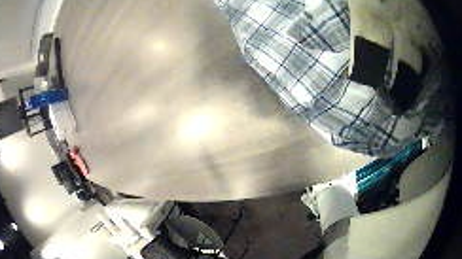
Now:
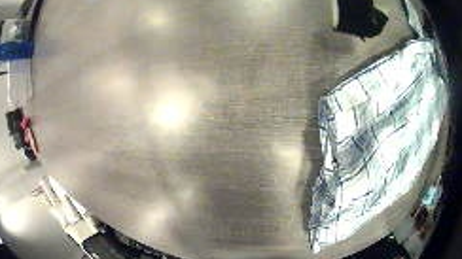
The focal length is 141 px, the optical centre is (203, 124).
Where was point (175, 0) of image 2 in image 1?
[137, 28]
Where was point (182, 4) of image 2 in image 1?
[140, 28]
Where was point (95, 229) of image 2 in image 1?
[152, 237]
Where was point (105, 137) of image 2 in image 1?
[129, 111]
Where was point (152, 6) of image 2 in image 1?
[130, 34]
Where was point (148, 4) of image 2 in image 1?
[128, 34]
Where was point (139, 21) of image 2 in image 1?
[127, 44]
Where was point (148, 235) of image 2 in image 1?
[172, 183]
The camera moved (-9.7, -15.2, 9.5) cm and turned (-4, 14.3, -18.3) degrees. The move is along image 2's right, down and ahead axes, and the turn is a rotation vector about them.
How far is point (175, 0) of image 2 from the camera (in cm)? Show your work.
Same point in image 1: (137, 28)
Lens distortion: too large to triangulate
Depth by eye ≈ 11.6 cm
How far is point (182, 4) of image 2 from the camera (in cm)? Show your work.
Same point in image 1: (140, 28)
Lens distortion: too large to triangulate
Depth by eye ≈ 11.5 cm
